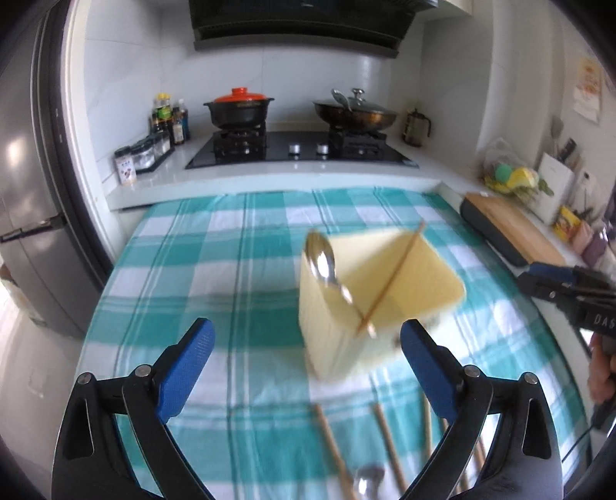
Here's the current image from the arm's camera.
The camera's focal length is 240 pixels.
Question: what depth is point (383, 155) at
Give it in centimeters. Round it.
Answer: 74 centimeters

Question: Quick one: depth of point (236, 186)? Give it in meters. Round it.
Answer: 0.57 meters

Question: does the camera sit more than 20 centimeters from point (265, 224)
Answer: yes

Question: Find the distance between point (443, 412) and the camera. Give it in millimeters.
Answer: 60 millimeters

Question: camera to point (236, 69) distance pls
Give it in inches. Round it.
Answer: 30 inches

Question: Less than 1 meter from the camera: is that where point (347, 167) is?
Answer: yes

